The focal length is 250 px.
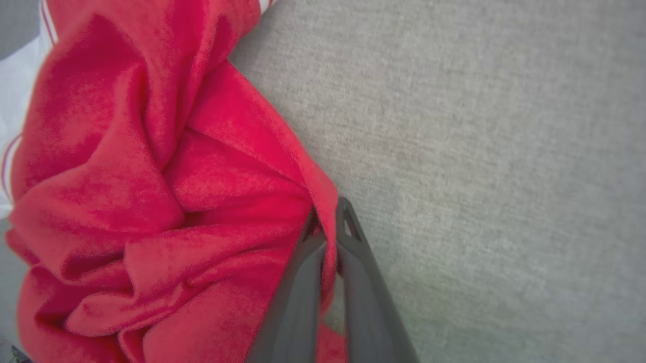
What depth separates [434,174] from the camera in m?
0.10

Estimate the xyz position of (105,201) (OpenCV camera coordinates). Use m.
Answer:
(-0.091, 0.009, 0.101)

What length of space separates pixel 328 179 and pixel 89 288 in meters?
0.12

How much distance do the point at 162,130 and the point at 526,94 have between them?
14.9cm

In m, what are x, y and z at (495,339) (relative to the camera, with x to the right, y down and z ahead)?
(0.069, 0.063, 0.095)

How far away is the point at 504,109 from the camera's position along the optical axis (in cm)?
9.6

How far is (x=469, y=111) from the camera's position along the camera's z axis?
98mm

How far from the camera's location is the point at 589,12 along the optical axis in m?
0.09

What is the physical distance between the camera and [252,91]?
10.4cm

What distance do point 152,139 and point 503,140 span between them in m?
0.14

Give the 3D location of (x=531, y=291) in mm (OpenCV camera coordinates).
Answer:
(81, 43, 93)

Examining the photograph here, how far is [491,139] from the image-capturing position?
0.315 ft

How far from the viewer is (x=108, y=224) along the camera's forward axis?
0.10 meters

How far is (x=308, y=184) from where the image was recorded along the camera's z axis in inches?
3.54

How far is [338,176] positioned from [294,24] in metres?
0.07

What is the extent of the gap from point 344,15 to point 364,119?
0.158ft

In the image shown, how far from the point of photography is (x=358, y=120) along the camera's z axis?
105mm

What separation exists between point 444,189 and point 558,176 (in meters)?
0.04
